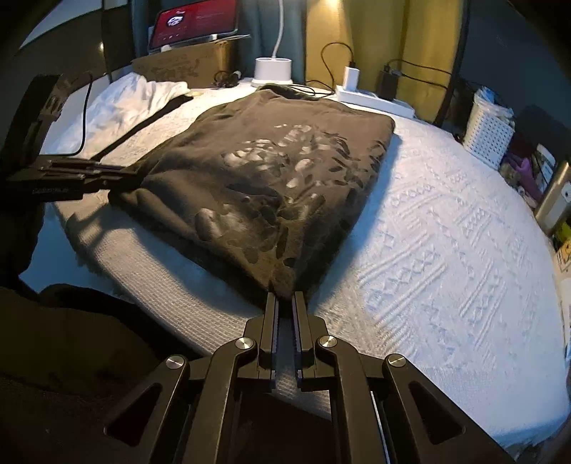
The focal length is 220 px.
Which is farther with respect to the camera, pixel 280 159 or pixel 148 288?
pixel 280 159

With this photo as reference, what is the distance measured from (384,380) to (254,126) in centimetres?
25.6

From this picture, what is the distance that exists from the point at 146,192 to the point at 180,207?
0.048 m

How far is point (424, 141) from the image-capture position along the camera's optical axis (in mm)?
305

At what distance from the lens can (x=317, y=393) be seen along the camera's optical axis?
0.325 feet

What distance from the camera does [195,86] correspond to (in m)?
0.423

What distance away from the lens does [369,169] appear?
0.613 ft

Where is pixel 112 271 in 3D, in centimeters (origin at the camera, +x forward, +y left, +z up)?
(13.6, 13.5, -2.1)

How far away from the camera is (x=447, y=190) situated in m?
0.214

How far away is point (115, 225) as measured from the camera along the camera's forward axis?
6.39 inches

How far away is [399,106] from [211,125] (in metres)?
0.413

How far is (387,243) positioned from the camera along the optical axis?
0.528 feet

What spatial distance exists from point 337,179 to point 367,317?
4.29 inches

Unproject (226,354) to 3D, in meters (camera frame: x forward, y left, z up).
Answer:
(0.070, 0.020, -0.039)

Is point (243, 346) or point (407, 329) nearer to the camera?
point (243, 346)

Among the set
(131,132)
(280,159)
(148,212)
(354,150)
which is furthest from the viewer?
(131,132)

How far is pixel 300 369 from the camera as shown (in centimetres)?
7.1

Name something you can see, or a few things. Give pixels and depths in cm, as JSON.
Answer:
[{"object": "shirt", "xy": [264, 178], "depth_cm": 16.6}]
